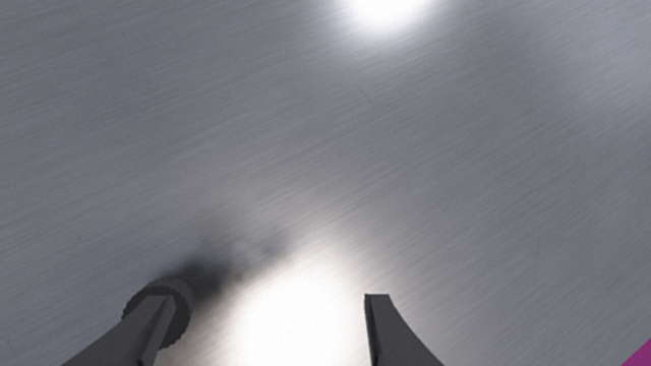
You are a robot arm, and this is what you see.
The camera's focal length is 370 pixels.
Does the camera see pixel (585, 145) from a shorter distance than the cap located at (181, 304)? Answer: No.
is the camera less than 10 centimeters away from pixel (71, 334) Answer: No.
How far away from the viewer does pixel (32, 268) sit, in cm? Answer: 17.4 centimeters.
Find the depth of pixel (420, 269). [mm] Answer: 227 millimeters.
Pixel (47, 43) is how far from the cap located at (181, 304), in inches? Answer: 5.8 inches.
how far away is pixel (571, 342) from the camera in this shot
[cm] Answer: 25.1 centimeters.
